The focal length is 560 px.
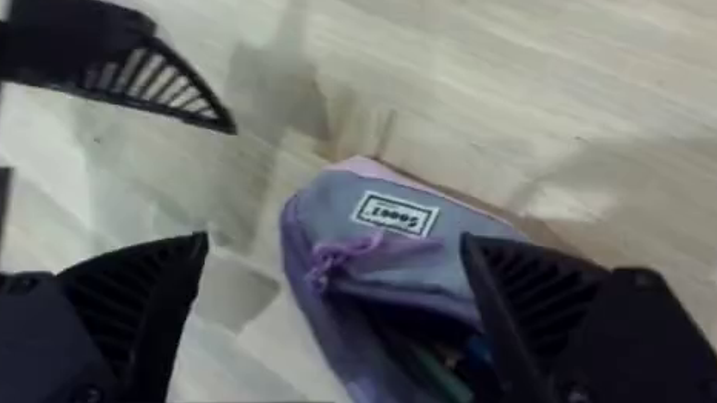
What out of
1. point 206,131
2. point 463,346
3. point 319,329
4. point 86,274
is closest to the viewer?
point 86,274

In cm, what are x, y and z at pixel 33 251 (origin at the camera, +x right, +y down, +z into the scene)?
(-27.2, 4.2, 45.7)

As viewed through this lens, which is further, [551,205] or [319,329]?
[551,205]

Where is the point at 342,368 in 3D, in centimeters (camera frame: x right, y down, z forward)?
(-0.7, 7.2, 24.5)

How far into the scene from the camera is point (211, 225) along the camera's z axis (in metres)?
0.39

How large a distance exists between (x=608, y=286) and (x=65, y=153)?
0.43 meters

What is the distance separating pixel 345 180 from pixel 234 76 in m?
0.13

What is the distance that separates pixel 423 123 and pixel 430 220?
78 millimetres

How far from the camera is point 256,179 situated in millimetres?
371

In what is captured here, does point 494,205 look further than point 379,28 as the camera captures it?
No

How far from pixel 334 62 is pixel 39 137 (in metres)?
0.28

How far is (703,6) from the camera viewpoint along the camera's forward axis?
0.28 metres

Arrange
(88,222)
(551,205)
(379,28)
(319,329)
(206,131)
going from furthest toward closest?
(88,222)
(206,131)
(379,28)
(551,205)
(319,329)

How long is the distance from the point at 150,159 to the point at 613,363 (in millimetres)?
361

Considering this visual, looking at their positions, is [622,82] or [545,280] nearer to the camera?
[545,280]

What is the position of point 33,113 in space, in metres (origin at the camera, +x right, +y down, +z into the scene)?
(-0.274, -0.075, 0.460)

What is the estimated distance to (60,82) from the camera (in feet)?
0.73

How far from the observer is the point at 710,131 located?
0.27m

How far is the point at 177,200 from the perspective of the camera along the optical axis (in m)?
0.40

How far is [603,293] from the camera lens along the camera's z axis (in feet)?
0.46

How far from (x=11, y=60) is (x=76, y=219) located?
0.821ft

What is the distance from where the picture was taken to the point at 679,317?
0.429ft

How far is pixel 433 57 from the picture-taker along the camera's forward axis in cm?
32.5
